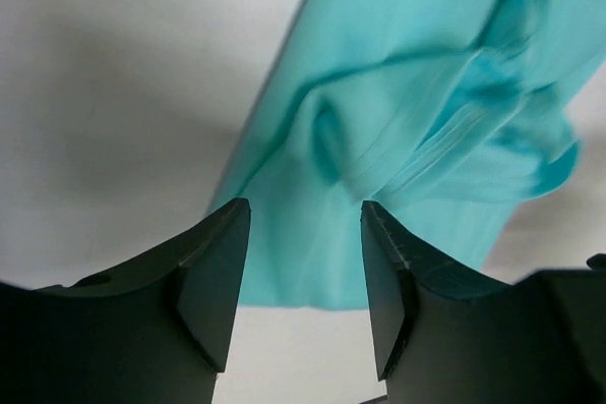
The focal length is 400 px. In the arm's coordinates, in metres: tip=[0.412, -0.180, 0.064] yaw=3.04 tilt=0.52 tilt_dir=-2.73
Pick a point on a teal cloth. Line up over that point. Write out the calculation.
Teal cloth: pixel (448, 35)
Where the gripper would land: (257, 141)
Error right in the image ≈ 0.103 m
Error up in the image ≈ 0.036 m
Image right, in the arm's axes = (cos(yaw), sin(yaw)) = (cos(3.04), sin(3.04)) = (-0.995, 0.101)
Image up, in the arm's axes = (-sin(yaw), cos(yaw)) = (-0.101, -0.995)
Move = error right × image right + error up × image up = 0.103 × (-0.995, 0.101) + 0.036 × (-0.101, -0.995) = (-0.106, -0.025) m
New position = tip + move = (0.412, -0.180) + (-0.106, -0.025) = (0.306, -0.205) m
Distance to move = √((-0.106)² + (-0.025)²) = 0.109 m
Lined up before the move (within 0.02 m)? 0.109 ≥ 0.02, so no
